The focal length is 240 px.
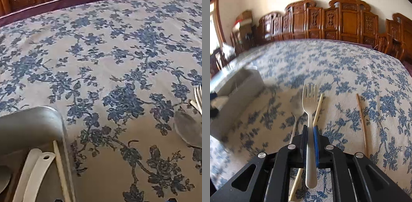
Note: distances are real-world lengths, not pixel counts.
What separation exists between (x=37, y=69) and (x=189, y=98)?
9.73 inches

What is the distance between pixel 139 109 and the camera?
28.8cm

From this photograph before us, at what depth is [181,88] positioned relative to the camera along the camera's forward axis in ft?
1.02

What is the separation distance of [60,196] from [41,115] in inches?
3.16

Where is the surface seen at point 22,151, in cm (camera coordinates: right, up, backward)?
(-8.8, -5.4, -25.2)

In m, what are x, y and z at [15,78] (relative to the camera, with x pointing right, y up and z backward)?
(-0.143, 0.041, -0.382)

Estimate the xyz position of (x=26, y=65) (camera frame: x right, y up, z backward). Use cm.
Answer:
(-13.3, 6.6, -41.3)

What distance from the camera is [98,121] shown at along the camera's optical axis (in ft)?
0.92

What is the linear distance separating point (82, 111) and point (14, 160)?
0.10 metres

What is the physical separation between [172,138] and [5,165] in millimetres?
186

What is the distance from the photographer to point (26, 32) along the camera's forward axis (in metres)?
0.55

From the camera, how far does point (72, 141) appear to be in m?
0.26

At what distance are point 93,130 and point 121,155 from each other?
4.9 cm

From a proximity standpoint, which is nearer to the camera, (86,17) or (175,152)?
(175,152)

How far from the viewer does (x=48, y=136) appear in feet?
0.81

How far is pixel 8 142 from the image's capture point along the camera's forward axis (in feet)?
0.80

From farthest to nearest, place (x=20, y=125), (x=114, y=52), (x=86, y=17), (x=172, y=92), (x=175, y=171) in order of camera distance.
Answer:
(x=86, y=17) → (x=114, y=52) → (x=172, y=92) → (x=20, y=125) → (x=175, y=171)

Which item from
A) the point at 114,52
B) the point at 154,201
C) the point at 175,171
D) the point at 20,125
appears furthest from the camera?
the point at 114,52

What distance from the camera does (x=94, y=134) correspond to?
26.5 centimetres

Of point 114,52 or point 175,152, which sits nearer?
point 175,152

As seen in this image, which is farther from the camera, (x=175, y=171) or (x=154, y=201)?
(x=175, y=171)

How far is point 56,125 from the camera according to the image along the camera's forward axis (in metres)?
0.23

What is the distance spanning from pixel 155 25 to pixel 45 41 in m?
0.23
